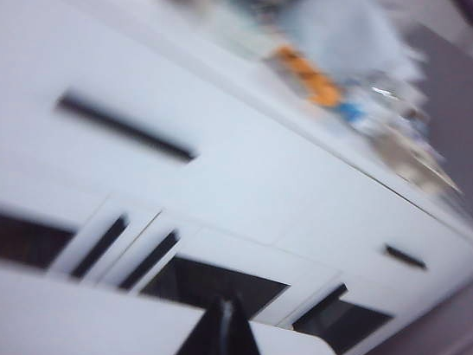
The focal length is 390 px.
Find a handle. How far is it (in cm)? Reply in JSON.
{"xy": [72, 102], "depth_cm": 35.9}
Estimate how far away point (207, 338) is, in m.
0.080
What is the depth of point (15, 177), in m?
0.381
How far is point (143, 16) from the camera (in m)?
0.332
